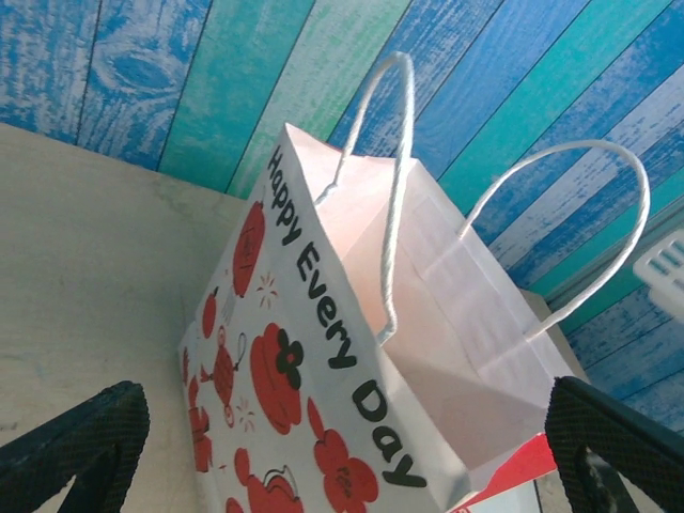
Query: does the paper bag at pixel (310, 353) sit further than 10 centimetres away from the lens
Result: Yep.
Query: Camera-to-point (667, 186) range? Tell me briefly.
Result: About 73.4 centimetres from the camera.
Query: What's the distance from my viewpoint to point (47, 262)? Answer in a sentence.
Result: The camera is 38.6 centimetres from point (47, 262).
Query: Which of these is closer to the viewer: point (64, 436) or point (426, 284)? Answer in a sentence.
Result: I'd say point (64, 436).
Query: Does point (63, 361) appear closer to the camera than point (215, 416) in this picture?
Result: Nope.
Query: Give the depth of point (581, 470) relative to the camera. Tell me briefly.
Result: Close to 8.2 centimetres.
